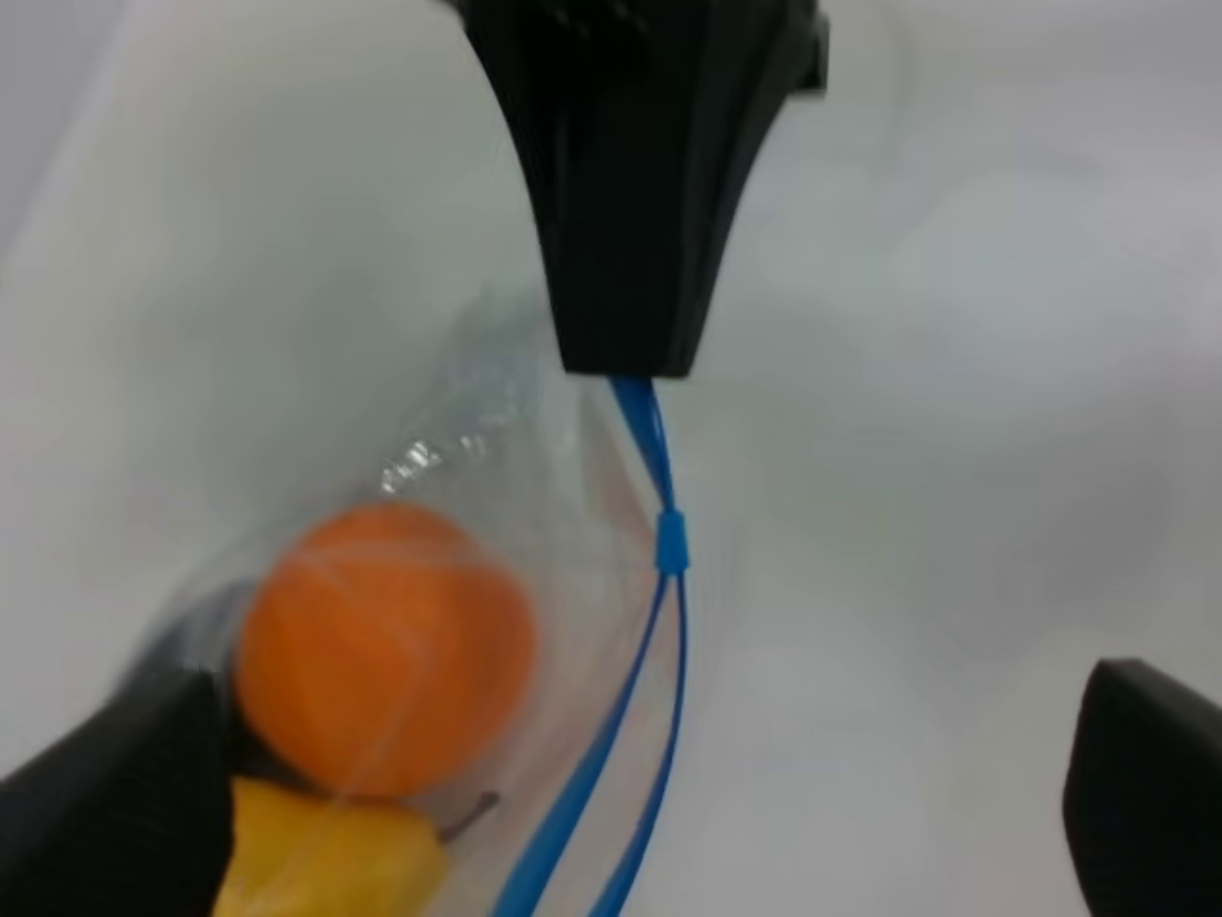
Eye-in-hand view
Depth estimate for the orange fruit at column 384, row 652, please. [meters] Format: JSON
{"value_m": 0.305}
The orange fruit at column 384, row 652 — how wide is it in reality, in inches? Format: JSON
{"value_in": 3.1}
